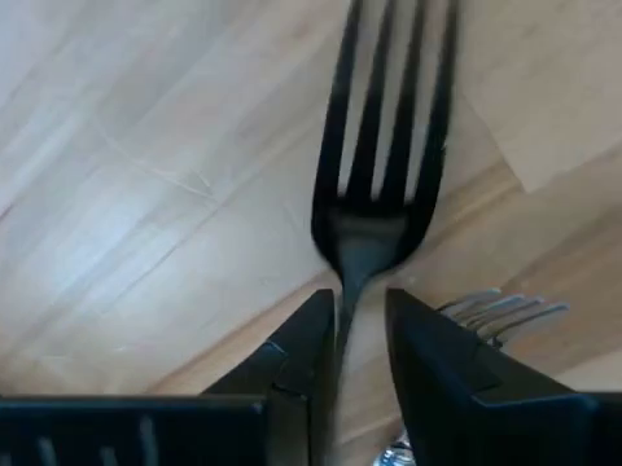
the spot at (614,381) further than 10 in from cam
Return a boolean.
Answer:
False
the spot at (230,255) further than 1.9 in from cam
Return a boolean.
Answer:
True
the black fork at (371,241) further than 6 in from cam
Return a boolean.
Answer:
False
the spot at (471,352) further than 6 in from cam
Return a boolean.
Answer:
False
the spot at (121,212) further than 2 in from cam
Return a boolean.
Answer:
True
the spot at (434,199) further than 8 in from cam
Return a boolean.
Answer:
False
